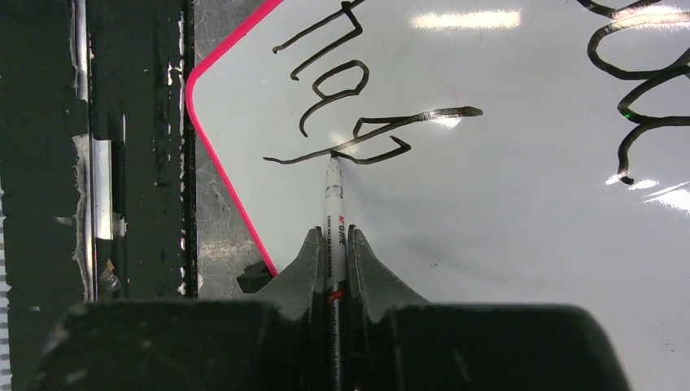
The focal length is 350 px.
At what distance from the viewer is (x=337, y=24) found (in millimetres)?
163

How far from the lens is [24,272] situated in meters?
0.236

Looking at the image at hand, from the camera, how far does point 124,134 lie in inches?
9.60

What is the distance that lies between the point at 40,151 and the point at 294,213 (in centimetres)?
17.8

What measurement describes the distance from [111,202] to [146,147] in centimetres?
4.5

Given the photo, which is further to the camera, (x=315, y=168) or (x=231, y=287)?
(x=231, y=287)

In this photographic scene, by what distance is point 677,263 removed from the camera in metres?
0.133

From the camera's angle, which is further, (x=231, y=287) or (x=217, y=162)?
(x=231, y=287)

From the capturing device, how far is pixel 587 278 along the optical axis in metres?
0.150

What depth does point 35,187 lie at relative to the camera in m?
0.234

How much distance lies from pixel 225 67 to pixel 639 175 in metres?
0.203

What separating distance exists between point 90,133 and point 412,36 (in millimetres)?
223

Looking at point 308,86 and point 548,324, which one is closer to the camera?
point 548,324

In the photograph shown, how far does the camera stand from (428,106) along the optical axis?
0.156 metres

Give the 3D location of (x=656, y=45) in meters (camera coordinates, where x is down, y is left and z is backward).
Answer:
(-0.050, -0.103, -0.115)

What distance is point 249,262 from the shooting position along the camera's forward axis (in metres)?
0.262

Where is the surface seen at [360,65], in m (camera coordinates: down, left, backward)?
(-0.061, -0.008, -0.165)
